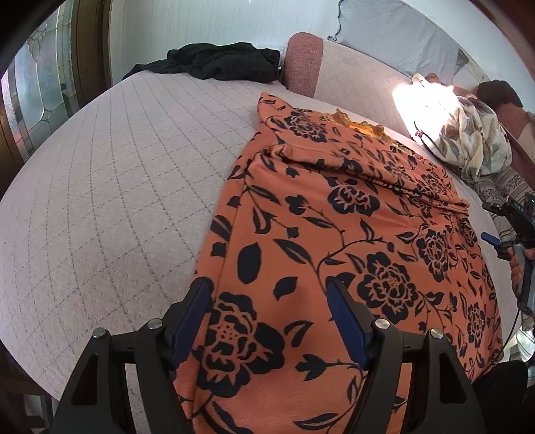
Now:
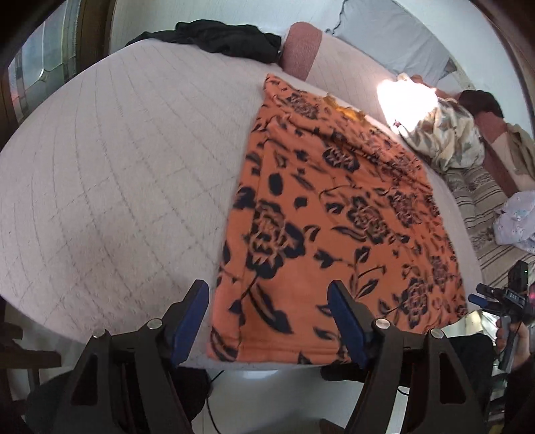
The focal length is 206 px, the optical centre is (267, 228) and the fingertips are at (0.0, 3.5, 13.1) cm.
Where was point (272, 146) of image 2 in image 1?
[252, 198]
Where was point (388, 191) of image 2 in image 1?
[418, 233]
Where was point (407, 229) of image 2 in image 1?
[440, 283]
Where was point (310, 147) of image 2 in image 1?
[310, 189]
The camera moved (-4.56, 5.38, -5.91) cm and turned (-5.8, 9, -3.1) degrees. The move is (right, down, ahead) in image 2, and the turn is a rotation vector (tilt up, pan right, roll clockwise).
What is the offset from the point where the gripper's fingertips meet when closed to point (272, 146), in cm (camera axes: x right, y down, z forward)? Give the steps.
In image 1: (252, 198)
Lens distortion: small
Corrected for the turn = (252, 198) rotated by (5.8, -9, 3.1) degrees = (220, 174)
Parallax in x = 220 - 272 = -52 px
Pixels from centre = 220 - 267 = -47 px
Depth = (focal length * move right - pixels from centre * move ahead) / parallax = (206 * (-4.56) - (-47) * (-5.91)) / (-52) = (-939.36 - 277.77) / (-52) = -1217.13 / (-52) = 23.4 cm
Right of the camera: about 0.6 cm
Down from the camera: about -10.1 cm
From the fingertips = (right, down, depth) - fingertips = (0.6, -10.1, 23.4) - (0.0, 3.5, 13.1) = (0.6, -13.6, 10.3) cm
Is that point where the fingertips would close? no
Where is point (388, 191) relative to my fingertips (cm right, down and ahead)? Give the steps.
In image 1: (418, 233)
Lens distortion: too large to triangulate
Estimated depth: about 28.5 cm
Right of the camera: about 19.5 cm
Down from the camera: about -6.1 cm
From the fingertips = (right, down, depth) - fingertips = (19.5, -6.1, 28.5) - (0.0, 3.5, 13.1) = (19.5, -9.6, 15.4) cm
Is that point where the fingertips would close? no
